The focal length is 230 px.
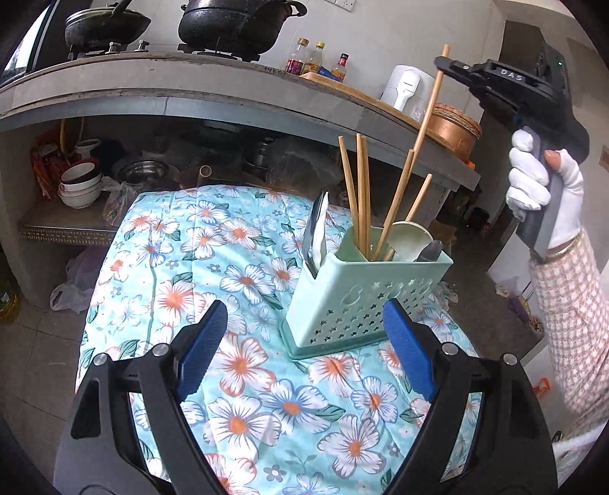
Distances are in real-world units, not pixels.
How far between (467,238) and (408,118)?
3.480m

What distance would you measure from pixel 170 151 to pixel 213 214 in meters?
0.489

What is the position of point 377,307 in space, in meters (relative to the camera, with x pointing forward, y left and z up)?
(0.240, -0.077, -0.071)

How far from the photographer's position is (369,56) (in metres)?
0.809

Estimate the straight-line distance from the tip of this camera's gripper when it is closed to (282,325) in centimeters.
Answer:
16.3

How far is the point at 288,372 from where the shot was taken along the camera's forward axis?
22.1 centimetres

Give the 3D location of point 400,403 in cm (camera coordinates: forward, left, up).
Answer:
(21.8, -11.6, -19.8)

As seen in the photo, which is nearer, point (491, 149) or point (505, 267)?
point (505, 267)

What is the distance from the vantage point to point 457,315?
4.215ft

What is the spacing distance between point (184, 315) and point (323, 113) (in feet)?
1.335

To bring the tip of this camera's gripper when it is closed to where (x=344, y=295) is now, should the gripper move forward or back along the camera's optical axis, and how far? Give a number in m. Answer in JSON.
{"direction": "forward", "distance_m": 0.070}

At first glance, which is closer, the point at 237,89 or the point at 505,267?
the point at 237,89

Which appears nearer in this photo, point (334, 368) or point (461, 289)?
point (334, 368)

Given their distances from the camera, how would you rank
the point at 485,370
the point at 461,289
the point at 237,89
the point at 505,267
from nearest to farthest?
the point at 485,370
the point at 237,89
the point at 461,289
the point at 505,267

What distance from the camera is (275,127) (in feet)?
1.415

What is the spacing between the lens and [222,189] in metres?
0.446

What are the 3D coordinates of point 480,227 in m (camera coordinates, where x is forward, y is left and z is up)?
(3.669, -3.441, 0.282)

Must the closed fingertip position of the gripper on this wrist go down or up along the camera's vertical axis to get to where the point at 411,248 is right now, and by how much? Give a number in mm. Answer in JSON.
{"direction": "up", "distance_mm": 28}

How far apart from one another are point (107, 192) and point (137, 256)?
0.419 metres

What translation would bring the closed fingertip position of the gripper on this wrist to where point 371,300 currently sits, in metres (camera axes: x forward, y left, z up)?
(0.094, -0.066, -0.024)

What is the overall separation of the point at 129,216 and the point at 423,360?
471mm

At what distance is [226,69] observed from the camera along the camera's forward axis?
0.293m

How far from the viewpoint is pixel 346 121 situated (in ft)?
1.389

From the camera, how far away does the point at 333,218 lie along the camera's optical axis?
50.9 cm

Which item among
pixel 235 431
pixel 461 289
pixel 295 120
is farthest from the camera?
pixel 461 289

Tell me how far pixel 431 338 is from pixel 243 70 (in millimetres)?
428

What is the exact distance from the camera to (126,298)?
213 mm
